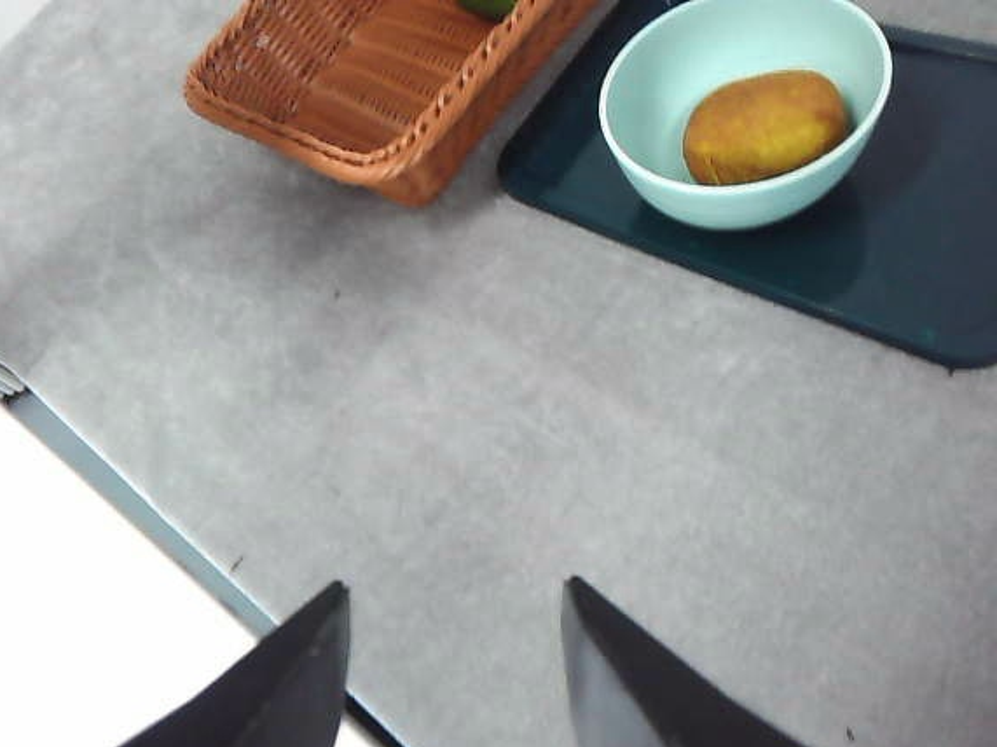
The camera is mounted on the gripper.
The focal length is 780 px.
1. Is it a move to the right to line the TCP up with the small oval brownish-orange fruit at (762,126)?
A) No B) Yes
B)
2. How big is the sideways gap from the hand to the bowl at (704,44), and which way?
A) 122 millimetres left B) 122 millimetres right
B)
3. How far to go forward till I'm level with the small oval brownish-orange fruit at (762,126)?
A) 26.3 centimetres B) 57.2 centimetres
A)
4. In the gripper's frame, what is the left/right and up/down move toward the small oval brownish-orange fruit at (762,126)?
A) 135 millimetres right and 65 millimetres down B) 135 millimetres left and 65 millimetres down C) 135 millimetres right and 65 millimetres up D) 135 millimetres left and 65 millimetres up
C)
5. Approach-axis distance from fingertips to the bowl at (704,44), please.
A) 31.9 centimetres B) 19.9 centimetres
A)
